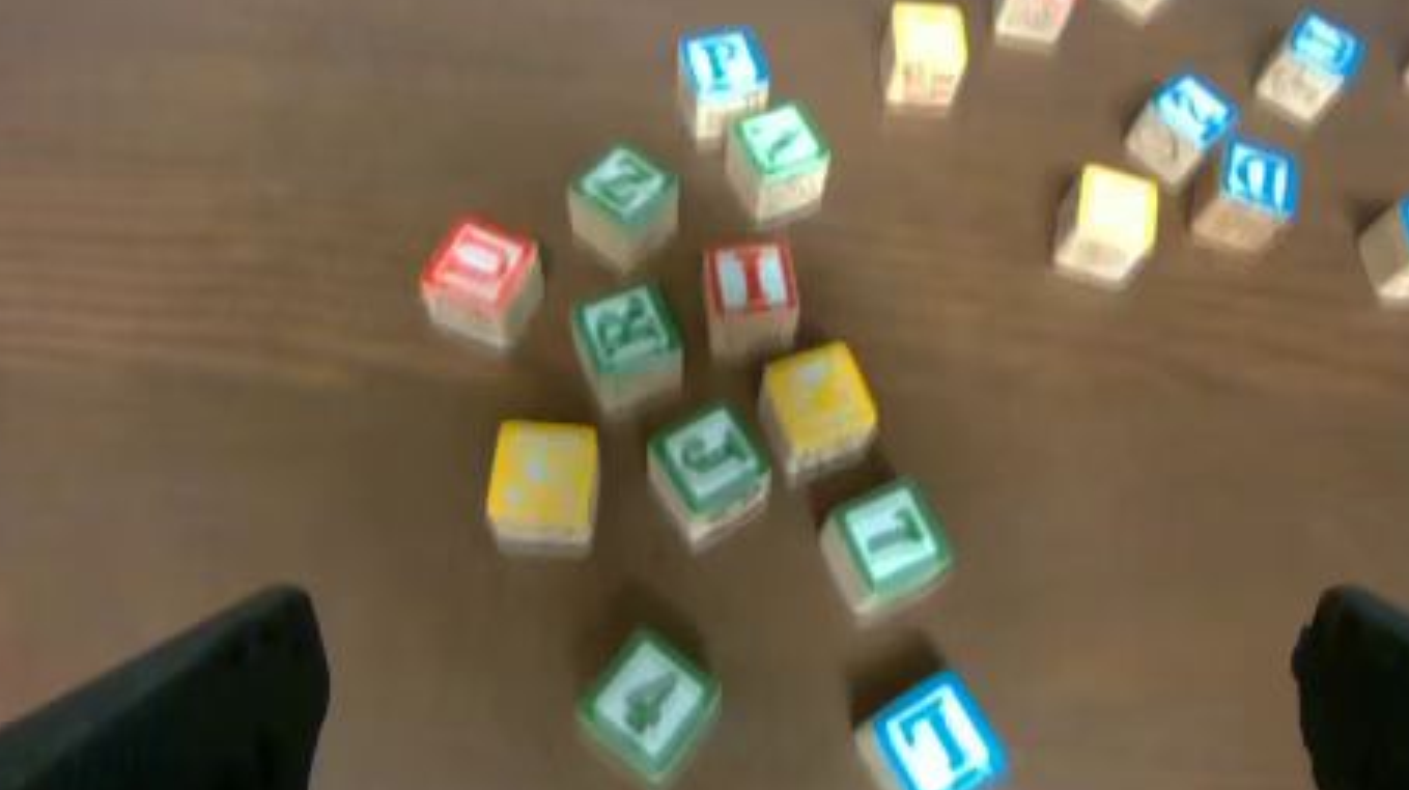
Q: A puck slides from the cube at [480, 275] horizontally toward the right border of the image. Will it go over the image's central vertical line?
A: Yes.
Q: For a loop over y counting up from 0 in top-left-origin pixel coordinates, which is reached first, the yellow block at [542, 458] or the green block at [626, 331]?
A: The green block.
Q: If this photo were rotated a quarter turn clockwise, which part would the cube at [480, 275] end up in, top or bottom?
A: Top.
